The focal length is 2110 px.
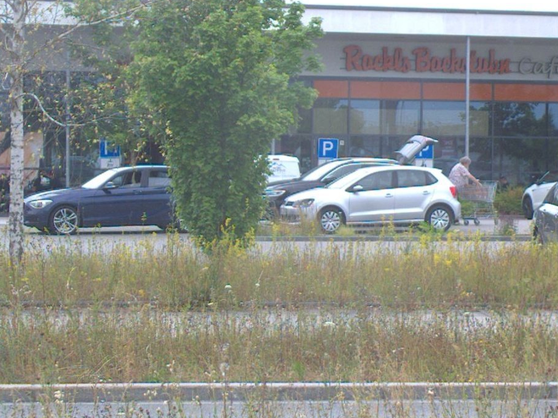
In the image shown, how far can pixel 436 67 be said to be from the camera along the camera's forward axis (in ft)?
232

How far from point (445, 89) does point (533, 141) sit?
315 inches

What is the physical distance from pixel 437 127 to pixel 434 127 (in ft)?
22.0

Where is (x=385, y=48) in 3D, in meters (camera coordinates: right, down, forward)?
(3.54, -5.33, 70.20)

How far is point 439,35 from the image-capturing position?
67.9 m

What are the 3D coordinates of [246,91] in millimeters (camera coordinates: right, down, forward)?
(-405, -1468, 26565)

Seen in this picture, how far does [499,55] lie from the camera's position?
71245 mm

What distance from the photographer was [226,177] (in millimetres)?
27133

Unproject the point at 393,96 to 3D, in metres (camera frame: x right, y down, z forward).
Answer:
(3.83, -3.75, 70.26)

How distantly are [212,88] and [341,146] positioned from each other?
37.2 meters

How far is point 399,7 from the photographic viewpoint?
6564cm

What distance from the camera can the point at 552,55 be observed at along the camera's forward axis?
7176cm

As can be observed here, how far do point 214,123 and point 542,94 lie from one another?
45.4 m

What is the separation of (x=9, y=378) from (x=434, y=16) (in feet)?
174

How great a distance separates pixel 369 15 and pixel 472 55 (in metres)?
6.79

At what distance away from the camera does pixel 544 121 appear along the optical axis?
259 ft

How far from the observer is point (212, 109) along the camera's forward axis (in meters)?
27.1

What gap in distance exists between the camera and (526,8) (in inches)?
2626
